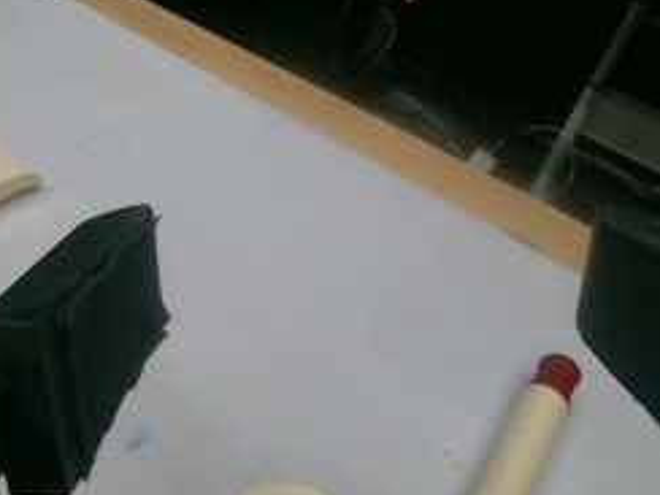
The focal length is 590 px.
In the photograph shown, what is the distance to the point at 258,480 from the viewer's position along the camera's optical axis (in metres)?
0.25

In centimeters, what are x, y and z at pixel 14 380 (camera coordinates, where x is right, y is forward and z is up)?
(-3.5, 6.5, -1.5)

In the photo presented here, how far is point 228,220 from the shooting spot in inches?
14.34

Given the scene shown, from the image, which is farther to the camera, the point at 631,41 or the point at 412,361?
the point at 631,41

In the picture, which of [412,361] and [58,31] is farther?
[58,31]

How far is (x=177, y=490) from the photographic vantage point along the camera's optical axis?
23.6 cm

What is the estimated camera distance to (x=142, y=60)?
0.49 m

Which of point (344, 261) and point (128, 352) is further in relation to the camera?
point (344, 261)

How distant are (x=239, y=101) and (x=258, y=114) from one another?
2.5 cm

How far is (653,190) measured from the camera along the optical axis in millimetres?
1850

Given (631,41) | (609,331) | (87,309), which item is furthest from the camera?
(631,41)

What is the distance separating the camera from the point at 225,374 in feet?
0.92

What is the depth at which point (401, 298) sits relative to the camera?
0.34 metres

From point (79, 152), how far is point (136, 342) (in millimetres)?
335

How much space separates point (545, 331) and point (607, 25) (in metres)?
1.41

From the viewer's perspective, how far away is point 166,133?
42.1 cm

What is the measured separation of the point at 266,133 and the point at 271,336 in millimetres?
198

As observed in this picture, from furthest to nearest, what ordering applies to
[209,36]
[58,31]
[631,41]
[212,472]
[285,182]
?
[631,41] > [209,36] > [58,31] > [285,182] > [212,472]

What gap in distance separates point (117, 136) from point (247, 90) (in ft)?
0.52

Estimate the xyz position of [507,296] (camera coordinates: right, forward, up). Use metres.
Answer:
(0.109, 0.364, -0.030)

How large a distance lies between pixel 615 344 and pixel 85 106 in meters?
0.42

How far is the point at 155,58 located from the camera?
0.50m

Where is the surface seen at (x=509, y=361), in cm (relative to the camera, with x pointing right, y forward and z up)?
(9.8, 32.4, -6.2)
